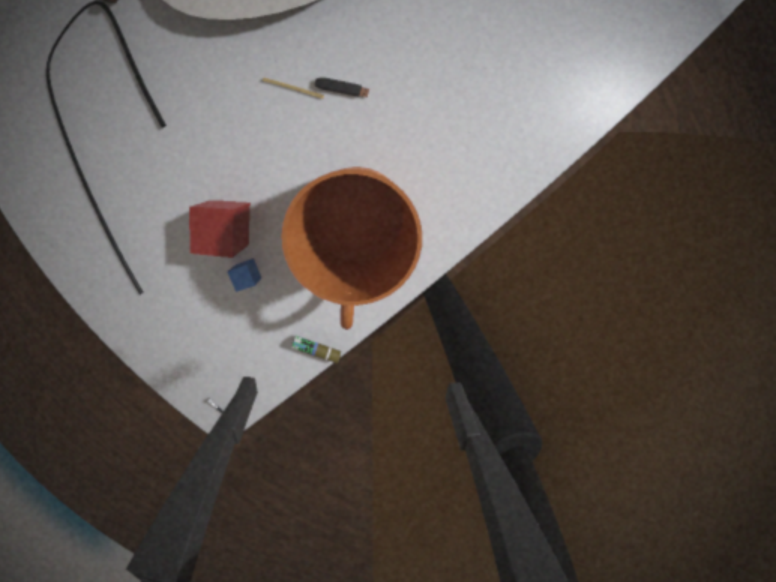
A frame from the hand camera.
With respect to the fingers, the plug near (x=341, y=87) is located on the left.
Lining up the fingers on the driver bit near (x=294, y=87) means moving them 5 cm left and 16 cm up.
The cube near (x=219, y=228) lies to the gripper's left.
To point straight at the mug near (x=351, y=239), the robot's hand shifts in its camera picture up.
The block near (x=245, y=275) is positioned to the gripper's left.
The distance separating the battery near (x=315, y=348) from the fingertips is 19 cm.
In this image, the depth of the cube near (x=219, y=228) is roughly 26 cm.
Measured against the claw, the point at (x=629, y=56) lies right.
